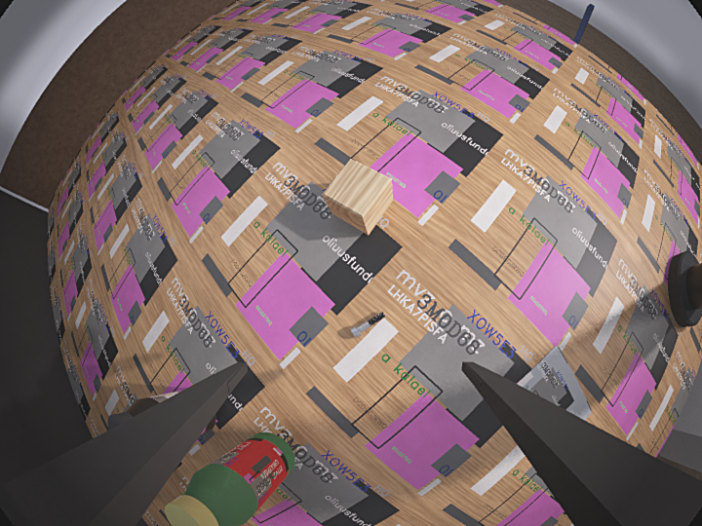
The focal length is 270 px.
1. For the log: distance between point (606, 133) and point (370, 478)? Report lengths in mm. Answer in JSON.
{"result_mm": 457}
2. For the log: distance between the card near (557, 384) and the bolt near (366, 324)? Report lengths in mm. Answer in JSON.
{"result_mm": 172}
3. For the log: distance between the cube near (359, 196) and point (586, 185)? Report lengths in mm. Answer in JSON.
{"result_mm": 237}
